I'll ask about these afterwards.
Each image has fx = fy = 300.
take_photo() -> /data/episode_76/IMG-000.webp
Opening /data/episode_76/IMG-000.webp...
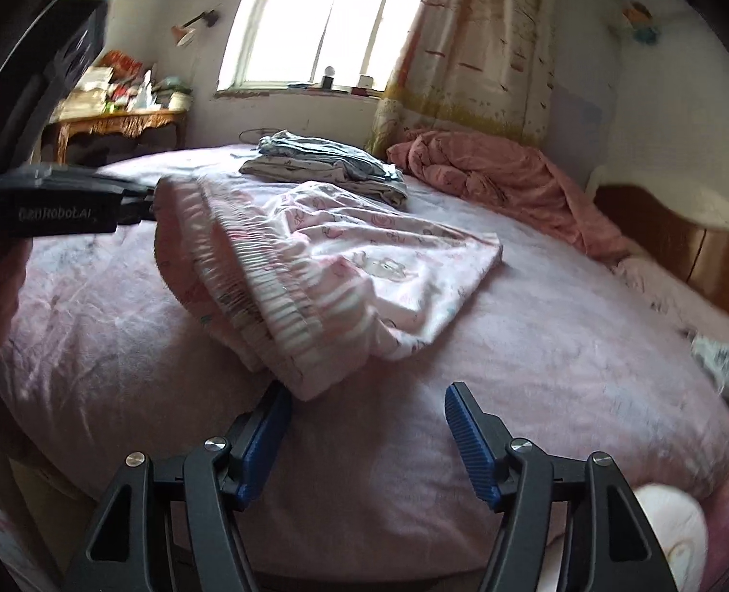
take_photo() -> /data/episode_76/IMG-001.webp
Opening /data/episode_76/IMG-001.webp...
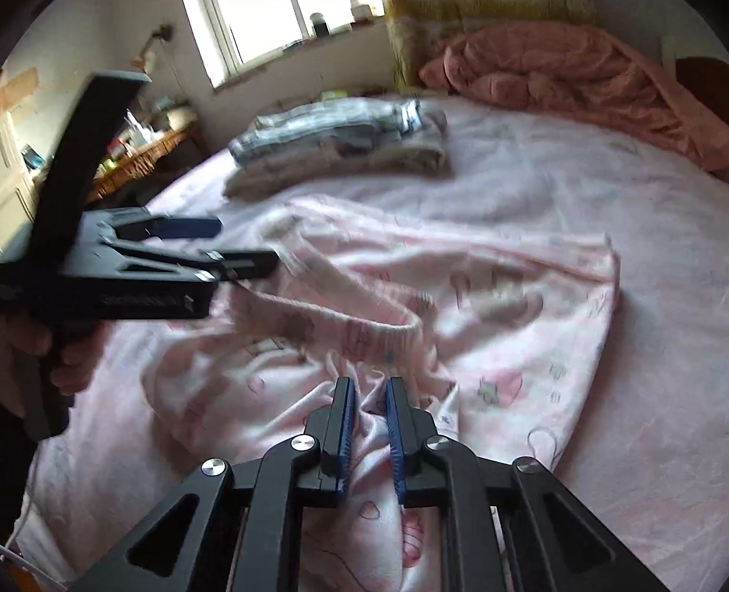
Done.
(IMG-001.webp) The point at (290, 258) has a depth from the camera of 6.9 inches.
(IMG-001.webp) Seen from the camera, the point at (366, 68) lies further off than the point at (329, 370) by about 32.1 inches.
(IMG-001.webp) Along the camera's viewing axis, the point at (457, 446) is 2.8 inches out.
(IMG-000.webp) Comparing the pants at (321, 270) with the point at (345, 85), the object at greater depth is the point at (345, 85).
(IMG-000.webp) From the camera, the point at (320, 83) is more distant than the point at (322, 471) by 44.9 inches.
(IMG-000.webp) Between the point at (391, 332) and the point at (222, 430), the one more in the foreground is the point at (222, 430).
